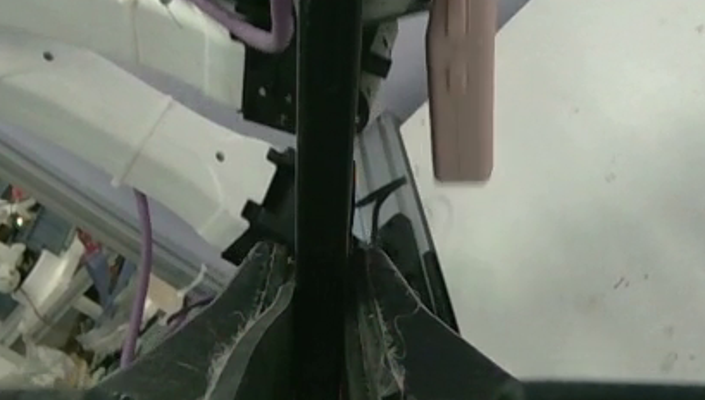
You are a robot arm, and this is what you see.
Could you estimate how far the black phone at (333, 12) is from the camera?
3.6 in
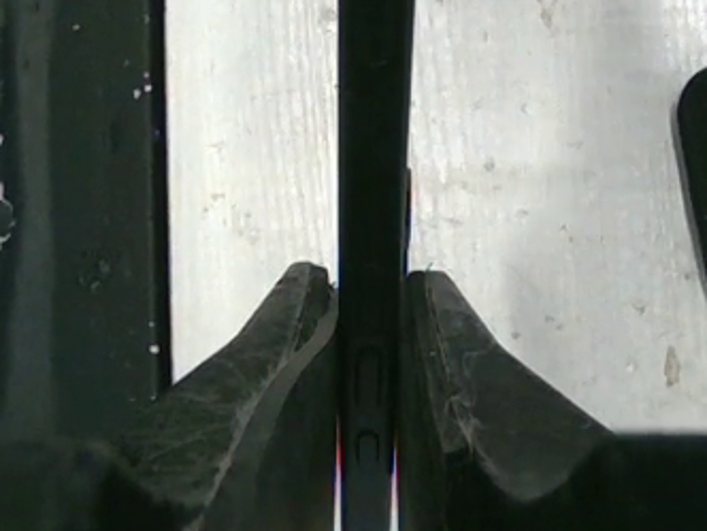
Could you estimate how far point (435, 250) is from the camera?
11.3 in
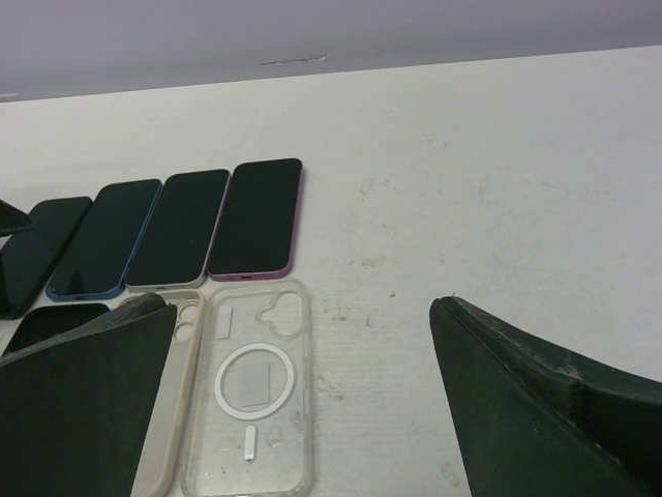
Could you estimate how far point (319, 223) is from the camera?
15.6 in
